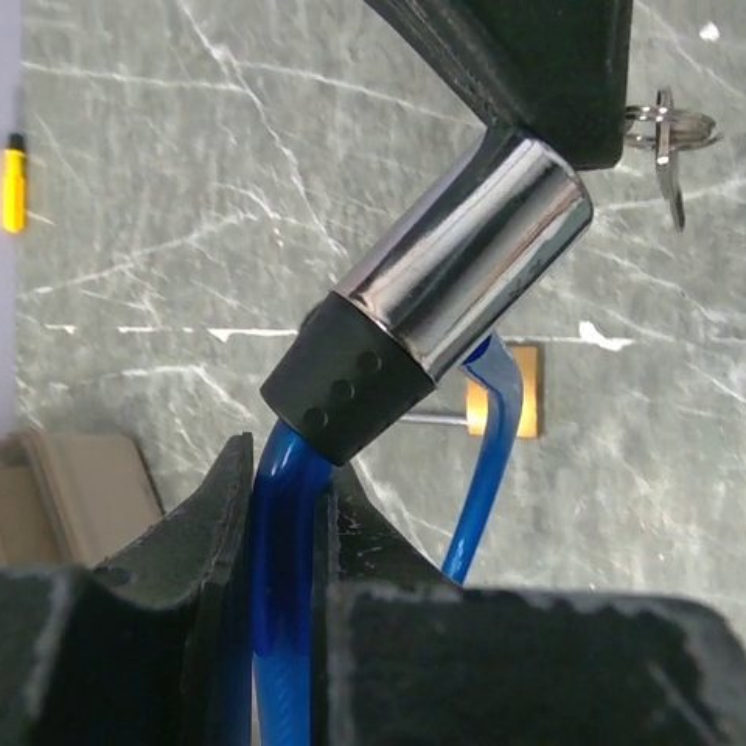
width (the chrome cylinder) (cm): 2.2
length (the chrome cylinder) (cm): 4.0
